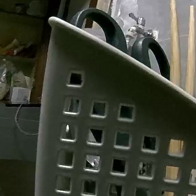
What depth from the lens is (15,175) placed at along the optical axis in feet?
1.578

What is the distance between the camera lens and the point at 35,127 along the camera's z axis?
121.0 cm

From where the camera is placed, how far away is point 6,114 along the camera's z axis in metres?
1.173

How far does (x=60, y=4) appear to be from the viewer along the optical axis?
2.134 meters

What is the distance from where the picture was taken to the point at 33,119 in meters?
1.216

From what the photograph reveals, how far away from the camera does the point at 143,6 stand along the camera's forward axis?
39.09 inches

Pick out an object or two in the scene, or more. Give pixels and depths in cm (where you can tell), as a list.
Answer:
- doorway (6,55): 199.4 cm
- white perforated utensil holder (125,165)

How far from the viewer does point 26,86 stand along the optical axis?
81.96 inches

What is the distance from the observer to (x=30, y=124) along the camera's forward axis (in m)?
1.205
